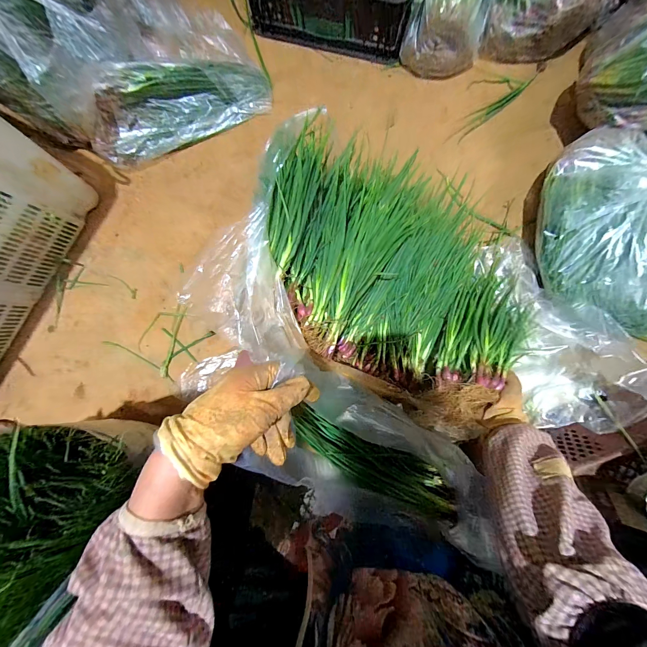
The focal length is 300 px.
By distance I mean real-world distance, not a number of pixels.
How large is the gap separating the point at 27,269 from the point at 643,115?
4.177 feet

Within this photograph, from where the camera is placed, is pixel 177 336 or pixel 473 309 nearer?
pixel 473 309

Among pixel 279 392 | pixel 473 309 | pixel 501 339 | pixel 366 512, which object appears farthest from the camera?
pixel 473 309

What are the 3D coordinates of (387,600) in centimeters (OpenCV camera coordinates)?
(7.3, 31.8, 34.2)

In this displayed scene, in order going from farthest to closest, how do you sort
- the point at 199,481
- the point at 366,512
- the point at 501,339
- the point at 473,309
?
the point at 473,309 > the point at 501,339 > the point at 366,512 > the point at 199,481

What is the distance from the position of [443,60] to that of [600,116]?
0.343 m

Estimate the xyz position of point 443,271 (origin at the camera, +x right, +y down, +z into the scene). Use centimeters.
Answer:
(24.8, -10.7, 61.4)

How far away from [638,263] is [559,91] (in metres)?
0.456

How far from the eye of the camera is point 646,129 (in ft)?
1.830

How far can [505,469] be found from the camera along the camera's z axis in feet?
1.130

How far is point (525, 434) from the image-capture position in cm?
37.9

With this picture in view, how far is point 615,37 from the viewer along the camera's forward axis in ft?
1.832

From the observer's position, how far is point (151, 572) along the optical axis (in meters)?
0.196

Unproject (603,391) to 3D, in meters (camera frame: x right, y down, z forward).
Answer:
(0.561, 0.137, 0.595)

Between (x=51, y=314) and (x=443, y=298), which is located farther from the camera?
(x=51, y=314)

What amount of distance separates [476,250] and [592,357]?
1.019 ft

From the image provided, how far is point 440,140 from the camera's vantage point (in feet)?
2.427

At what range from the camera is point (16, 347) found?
0.729m

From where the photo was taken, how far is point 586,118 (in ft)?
2.041

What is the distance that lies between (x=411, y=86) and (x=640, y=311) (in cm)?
68.0

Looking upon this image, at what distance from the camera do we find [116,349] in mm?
706

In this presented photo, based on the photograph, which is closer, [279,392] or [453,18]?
[279,392]

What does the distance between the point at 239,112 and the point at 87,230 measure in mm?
476
